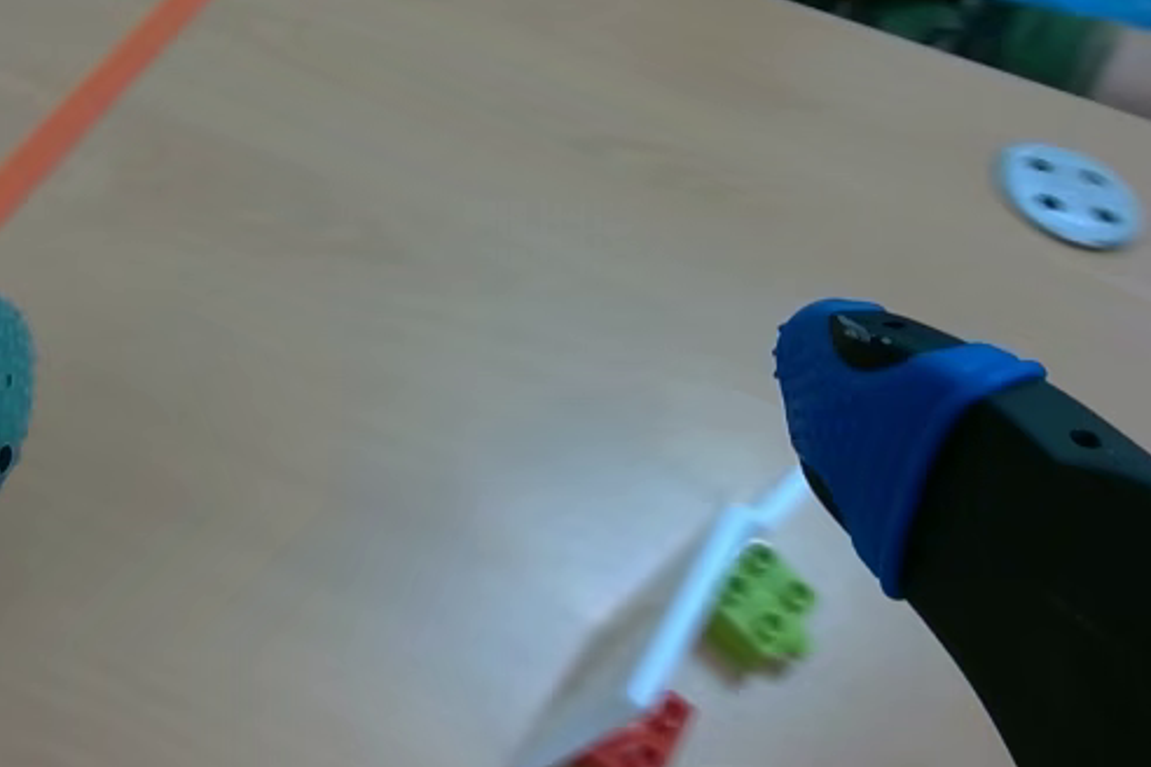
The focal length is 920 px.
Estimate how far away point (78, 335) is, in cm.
35.1
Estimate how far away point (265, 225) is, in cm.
39.8
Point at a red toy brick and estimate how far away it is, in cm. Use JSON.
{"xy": [635, 749], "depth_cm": 27.2}
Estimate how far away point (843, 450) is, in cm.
10.0
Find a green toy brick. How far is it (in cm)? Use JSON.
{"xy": [759, 602], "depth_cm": 30.8}
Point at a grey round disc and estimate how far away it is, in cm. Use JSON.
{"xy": [1072, 197], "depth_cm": 48.2}
